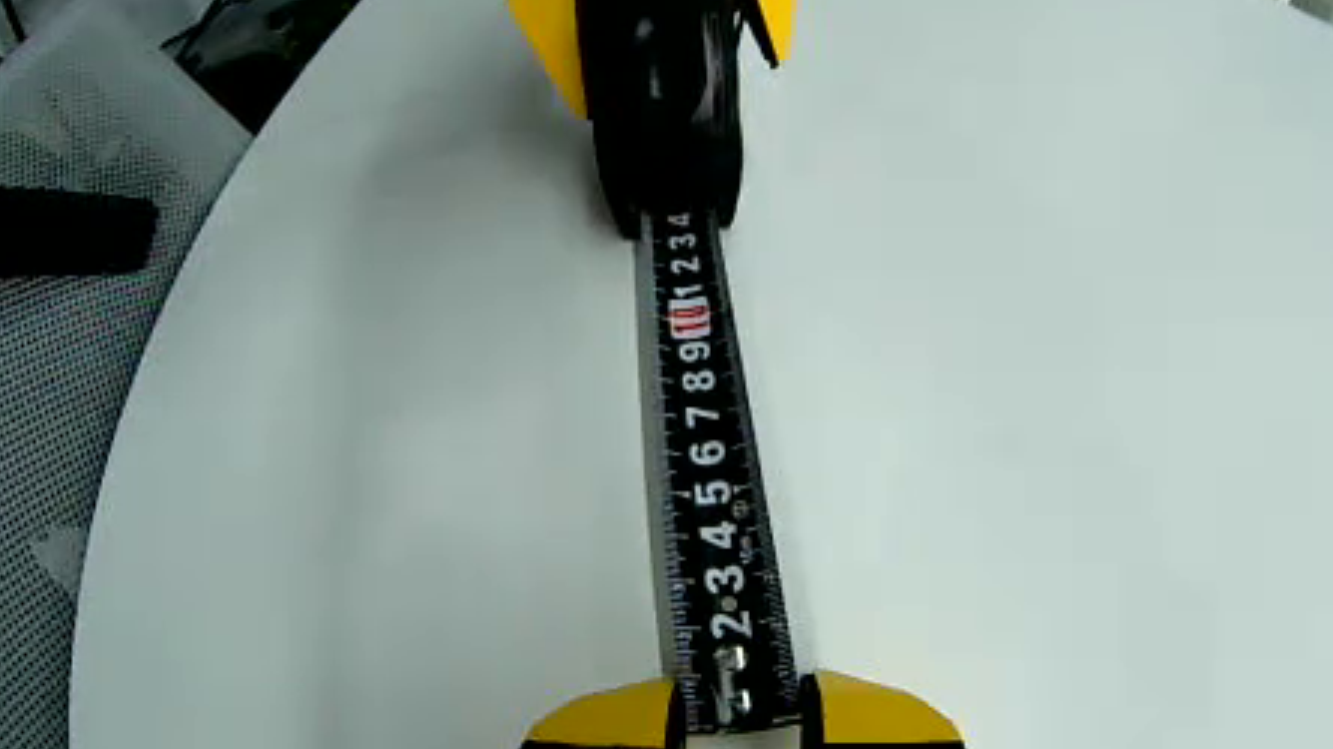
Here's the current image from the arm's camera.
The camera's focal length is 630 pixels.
- Planning a pinch grasp on the tape measure near 732,666: how wide is it?
- The width across the tape measure near 732,666 works out to 24 mm.
